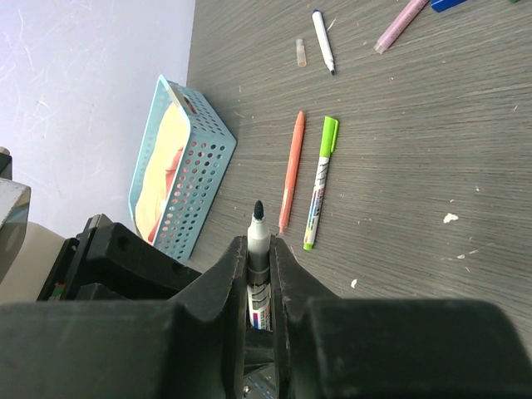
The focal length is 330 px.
Q1. Forward gap along the tool axis between gripper tips and the pink pen seen at column 405, row 18?
A1. Approximately 20.7 centimeters

Q2. Given the gripper's current pointing direction, how far ahead of the fingertips is the orange pen seen at column 300, row 122?
A2. Approximately 22.6 centimeters

Q3. Along the tool's pointing axis, how far past the tip is the green-ended pen seen at column 327, row 147?
A3. Approximately 17.5 centimeters

Q4. Is the orange pen seen at column 300, row 122 to your left, gripper-wise? Reply YES or NO.
A4. NO

Q5. lateral offset of the pink pen seen at column 405, row 18 from the gripper fingers?
A5. 12.1 centimeters to the right

